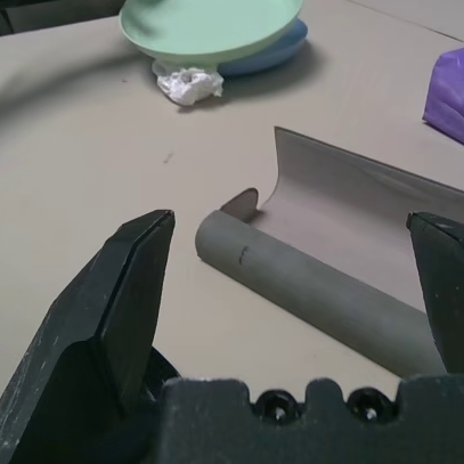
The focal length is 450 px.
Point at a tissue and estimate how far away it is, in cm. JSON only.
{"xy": [193, 84], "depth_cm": 40.5}
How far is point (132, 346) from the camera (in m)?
0.09
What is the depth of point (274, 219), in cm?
29.0
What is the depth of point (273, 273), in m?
0.23
